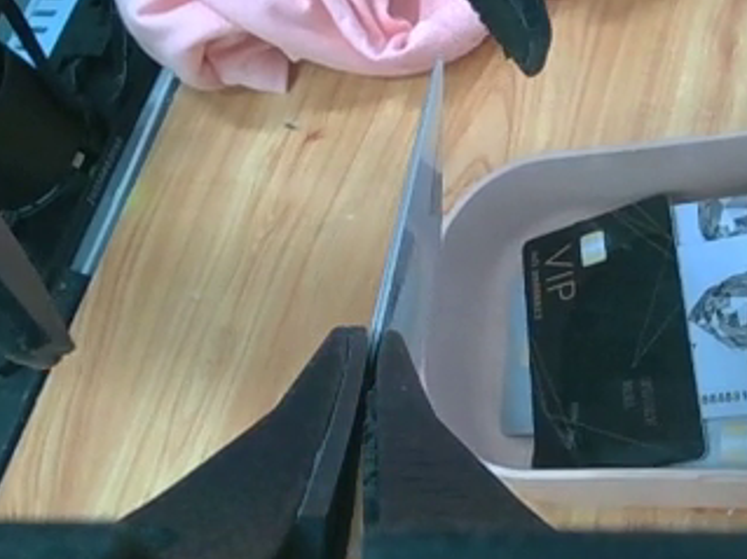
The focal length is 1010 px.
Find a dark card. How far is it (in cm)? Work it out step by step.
Position in the image: (605, 316)
Edge pixels: (529, 350), (687, 327)
Apparent size = √((687 - 529)² + (350 - 327)²) = 160 px
True size ≈ 5.1 cm
Distance = focal length · true size / apparent size = 1010 · 5.1 / 160 = 32.2 cm
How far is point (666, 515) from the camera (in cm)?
29.0
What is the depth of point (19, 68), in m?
0.42
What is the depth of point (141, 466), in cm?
38.3
